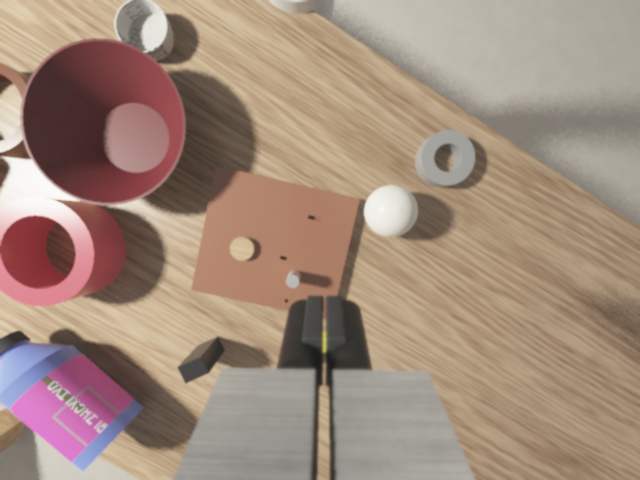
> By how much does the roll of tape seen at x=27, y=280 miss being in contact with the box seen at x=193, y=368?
127 millimetres
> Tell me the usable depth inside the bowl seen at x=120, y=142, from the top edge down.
48 millimetres
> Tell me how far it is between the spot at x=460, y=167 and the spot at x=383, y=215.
115 millimetres
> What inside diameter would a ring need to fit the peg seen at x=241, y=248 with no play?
27 millimetres
